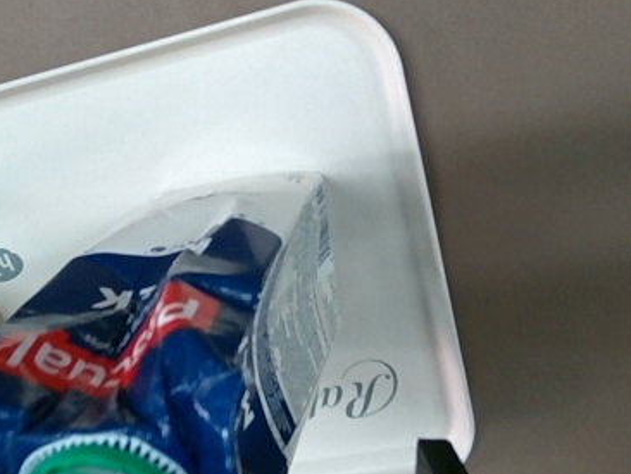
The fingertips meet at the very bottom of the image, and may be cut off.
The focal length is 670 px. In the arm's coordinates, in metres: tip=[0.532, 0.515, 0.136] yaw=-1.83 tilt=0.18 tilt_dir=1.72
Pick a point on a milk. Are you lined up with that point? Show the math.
Milk: at (161, 366)
Where the gripper would land: (294, 288)
Offset right in the image ≈ 0.002 m
Offset up in the image ≈ 0.044 m (measured in the arm's xy plane; from this camera angle, the point appears below the landing spot)
Image right, in the arm's axes = (cos(yaw), sin(yaw)) = (cos(-1.83), sin(-1.83)) = (-0.256, -0.967)
Image up, in the arm's axes = (-sin(yaw), cos(yaw)) = (0.967, -0.256)
Move = offset right * image right + offset up * image up = 0.002 * (-0.256, -0.967) + 0.044 * (0.967, -0.256) = (0.042, -0.013) m
New position = tip + move = (0.532, 0.515) + (0.042, -0.013) = (0.574, 0.502) m
Length of the move = sqrt(0.042^2 + (-0.013)^2) = 0.044 m
Lined up (within 0.02 m)? 0.044 >= 0.02, so no
